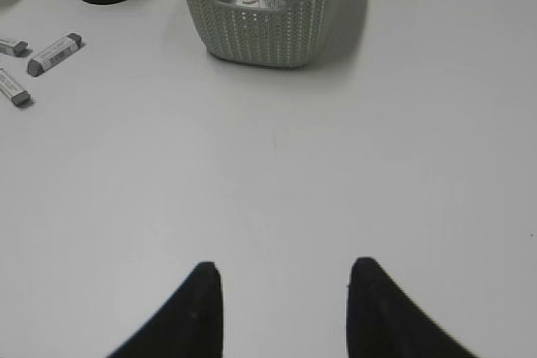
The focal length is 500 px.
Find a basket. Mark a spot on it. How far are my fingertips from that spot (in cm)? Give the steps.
Where the fingertips would meet: pixel (288, 297), depth ~ 12.1 cm
Basket: pixel (260, 13), depth ~ 45.4 cm
Forward = object depth - fingertip depth = 45.4 - 12.1 = 33.3 cm
Right of the fingertips ~ -2.8 cm
Down from the fingertips ~ -18.4 cm
Total distance = sqrt(forward**2 + right**2 + down**2) = sqrt(33.3**2 + (-2.8)**2 + (-18.4)**2) = 38.1 cm
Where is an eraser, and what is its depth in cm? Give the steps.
Pixel: (54, 55)
Opposite edges: (27, 72), (81, 37)
Span in the image = sqrt((81 - 27)**2 + (72 - 37)**2) = 64 px
Physical span ~ 6.4 cm
Depth = focal length * physical span / span in the image = 500 * 6.4 / 64 = 50.0 cm
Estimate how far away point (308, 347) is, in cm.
34.0
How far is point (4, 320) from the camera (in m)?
0.352
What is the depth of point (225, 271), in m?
0.373
